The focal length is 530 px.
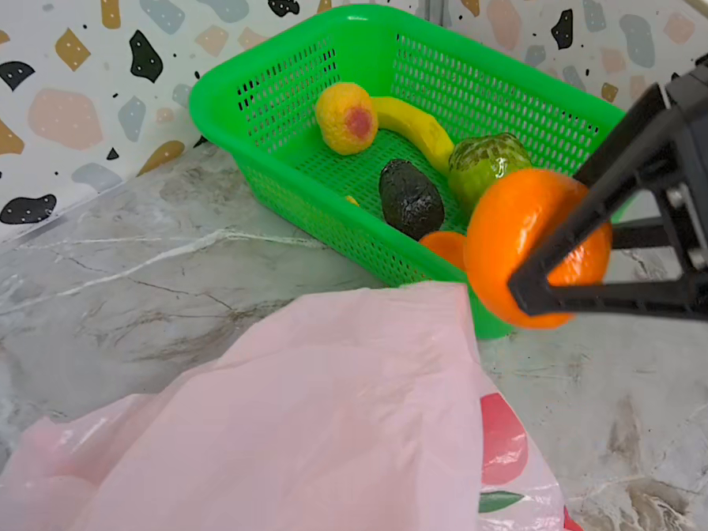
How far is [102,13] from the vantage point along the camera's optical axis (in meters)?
0.566

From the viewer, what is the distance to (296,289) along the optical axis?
49.9cm

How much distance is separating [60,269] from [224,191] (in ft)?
0.526

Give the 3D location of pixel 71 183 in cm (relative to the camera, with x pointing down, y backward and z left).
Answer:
(-6.7, -60.6, 27.1)

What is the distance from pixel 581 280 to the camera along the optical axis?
0.198 meters

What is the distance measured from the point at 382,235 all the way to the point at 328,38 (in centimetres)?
29.7

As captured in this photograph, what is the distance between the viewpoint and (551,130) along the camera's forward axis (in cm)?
53.3

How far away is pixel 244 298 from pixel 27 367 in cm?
16.9

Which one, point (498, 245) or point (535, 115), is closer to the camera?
point (498, 245)

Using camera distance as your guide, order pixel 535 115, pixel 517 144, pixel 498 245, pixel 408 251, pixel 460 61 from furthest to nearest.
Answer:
pixel 460 61
pixel 535 115
pixel 517 144
pixel 408 251
pixel 498 245

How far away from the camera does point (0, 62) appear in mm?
530

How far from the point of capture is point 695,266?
16.3cm

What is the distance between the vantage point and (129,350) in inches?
18.32

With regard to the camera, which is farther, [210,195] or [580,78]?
[580,78]

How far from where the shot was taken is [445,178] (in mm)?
582

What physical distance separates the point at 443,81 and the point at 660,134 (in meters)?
0.471

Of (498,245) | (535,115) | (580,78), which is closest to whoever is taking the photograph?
(498,245)

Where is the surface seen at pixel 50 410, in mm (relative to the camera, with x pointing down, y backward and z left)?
(106, -432, 223)

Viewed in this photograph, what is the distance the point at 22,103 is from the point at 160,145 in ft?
0.423

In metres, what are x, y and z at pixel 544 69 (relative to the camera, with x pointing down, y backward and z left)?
(-0.243, -0.741, -0.263)

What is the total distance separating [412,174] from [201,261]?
0.208 meters

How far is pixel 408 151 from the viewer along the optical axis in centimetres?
61.7

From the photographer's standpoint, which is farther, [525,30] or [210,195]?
[525,30]
